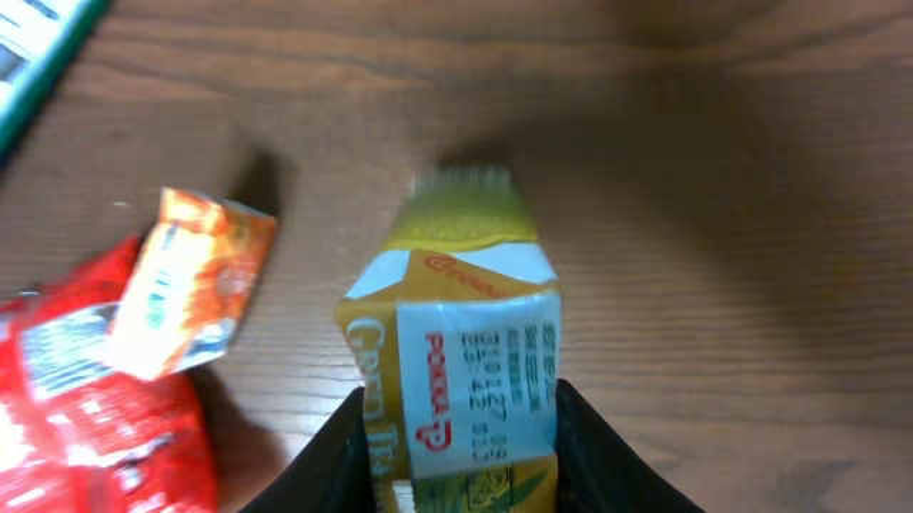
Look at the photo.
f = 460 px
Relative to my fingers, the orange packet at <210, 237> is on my left.
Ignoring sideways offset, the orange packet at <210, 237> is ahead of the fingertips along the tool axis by nine centimetres.
